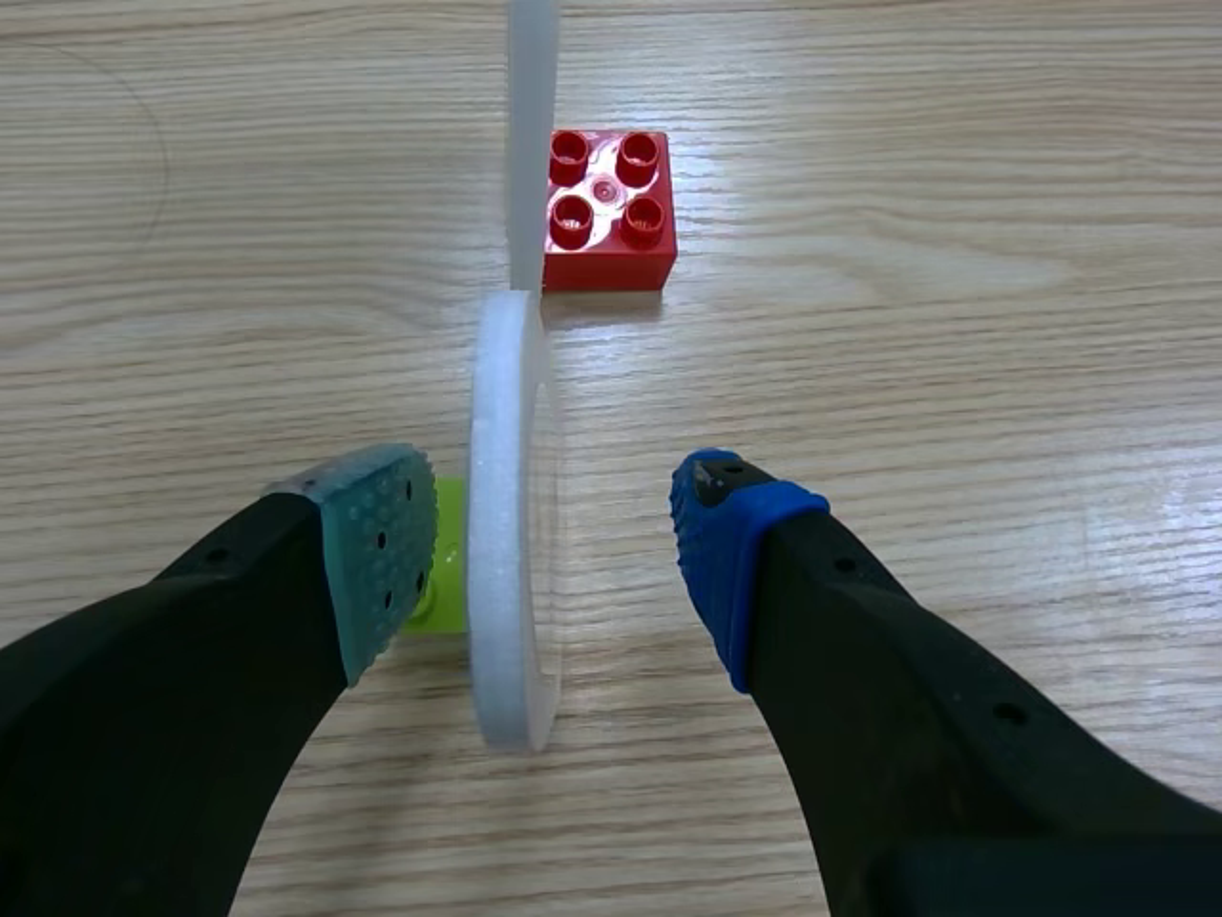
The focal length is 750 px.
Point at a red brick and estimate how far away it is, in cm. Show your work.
Pixel: (611, 235)
Edge pixels: (611, 132), (611, 291)
Span in the image = 291 - 132 = 159 px
Actual span ~ 3.8 cm
Distance from the camera = focal length * actual span / span in the image = 750 * 3.8 / 159 = 17.9 cm
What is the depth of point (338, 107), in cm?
19.7
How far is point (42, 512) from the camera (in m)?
0.171
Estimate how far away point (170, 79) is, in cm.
19.4
